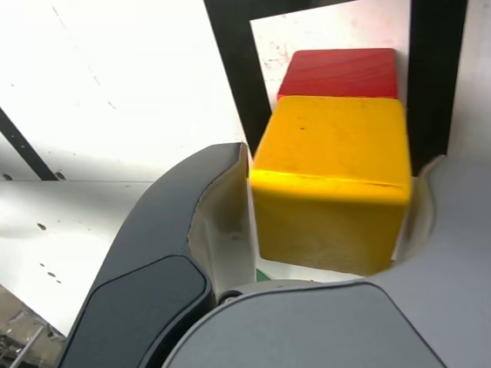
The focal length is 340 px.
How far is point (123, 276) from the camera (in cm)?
7.3
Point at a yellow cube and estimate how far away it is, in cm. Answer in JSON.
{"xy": [330, 174], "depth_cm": 8.5}
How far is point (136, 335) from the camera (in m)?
0.061
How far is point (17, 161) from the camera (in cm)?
26.9
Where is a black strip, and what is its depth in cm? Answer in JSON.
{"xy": [39, 164], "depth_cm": 26.2}
